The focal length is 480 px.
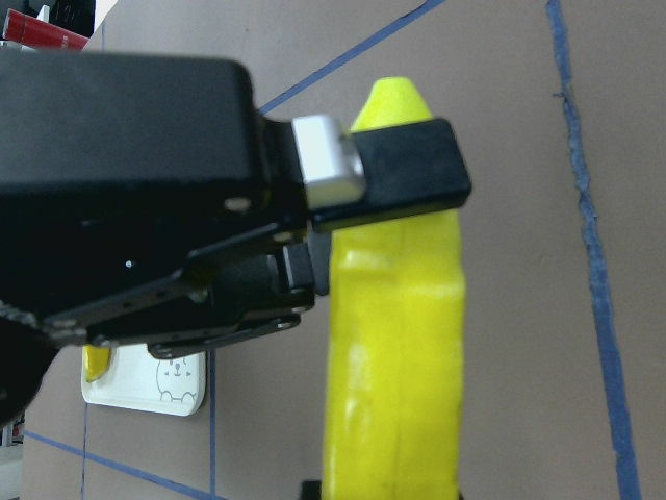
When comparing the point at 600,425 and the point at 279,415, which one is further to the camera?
the point at 279,415

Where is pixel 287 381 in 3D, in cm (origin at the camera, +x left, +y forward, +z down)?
(4.2, 43.3, 12.0)

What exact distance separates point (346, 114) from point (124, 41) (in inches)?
24.04

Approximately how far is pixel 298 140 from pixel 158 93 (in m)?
0.034

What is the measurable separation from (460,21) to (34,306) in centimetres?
33.0

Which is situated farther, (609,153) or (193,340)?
(609,153)

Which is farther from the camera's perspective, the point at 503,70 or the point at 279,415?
the point at 279,415

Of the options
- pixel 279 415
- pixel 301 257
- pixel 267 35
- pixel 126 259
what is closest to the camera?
pixel 126 259

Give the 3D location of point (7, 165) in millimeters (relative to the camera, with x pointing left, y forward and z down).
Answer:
(42, 61, -11)

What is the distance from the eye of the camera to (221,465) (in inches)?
19.49

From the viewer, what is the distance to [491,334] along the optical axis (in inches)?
11.77

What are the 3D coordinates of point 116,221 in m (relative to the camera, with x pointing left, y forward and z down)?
(0.041, 0.090, -0.005)

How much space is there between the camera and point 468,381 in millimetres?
307

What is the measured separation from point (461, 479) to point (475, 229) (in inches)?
6.27

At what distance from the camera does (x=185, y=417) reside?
0.556 metres

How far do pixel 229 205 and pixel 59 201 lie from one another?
0.023 meters

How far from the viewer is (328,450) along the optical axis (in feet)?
0.363

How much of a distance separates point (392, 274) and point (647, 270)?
197 mm

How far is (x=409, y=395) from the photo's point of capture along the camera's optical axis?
0.348 feet

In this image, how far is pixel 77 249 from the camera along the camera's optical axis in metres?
0.098

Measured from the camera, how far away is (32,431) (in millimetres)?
998

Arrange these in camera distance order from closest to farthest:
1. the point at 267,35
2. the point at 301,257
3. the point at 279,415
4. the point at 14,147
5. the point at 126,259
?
the point at 14,147
the point at 126,259
the point at 301,257
the point at 279,415
the point at 267,35

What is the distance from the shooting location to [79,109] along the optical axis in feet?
0.212
